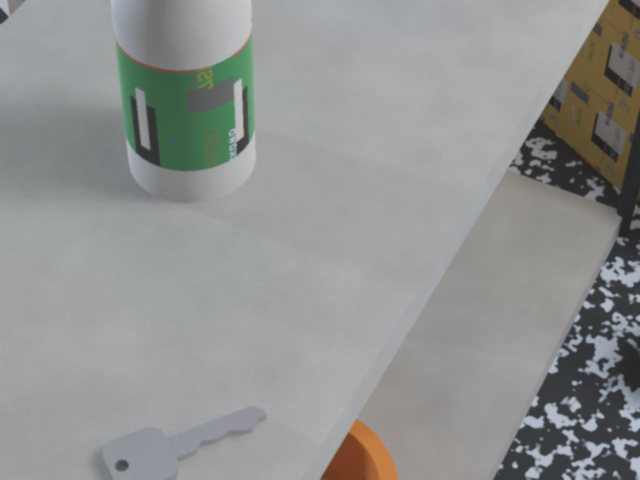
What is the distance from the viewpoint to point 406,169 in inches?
20.13

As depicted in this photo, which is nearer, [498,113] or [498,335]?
[498,113]

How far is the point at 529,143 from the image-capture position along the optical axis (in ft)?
3.06

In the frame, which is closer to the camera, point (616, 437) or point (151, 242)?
point (151, 242)

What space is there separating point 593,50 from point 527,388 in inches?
8.19

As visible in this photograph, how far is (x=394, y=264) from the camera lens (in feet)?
1.58

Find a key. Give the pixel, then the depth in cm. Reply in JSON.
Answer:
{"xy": [166, 453], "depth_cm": 42.9}

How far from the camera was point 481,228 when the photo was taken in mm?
861

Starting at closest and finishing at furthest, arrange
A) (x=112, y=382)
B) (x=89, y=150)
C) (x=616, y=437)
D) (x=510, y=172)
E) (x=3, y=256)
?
(x=112, y=382)
(x=3, y=256)
(x=89, y=150)
(x=616, y=437)
(x=510, y=172)

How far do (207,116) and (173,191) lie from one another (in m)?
0.04

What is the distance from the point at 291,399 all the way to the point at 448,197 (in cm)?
9.7

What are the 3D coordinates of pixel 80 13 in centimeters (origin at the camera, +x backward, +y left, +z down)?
(-56.4, 8.9, -8.4)

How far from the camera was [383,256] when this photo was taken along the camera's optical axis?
1.591 ft

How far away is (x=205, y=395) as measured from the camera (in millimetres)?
447

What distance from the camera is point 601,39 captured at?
0.86 m

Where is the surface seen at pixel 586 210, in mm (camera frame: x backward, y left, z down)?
(-872, -153, -17)

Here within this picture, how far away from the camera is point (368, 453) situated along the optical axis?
70.2 cm

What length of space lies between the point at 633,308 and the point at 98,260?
1.436 feet
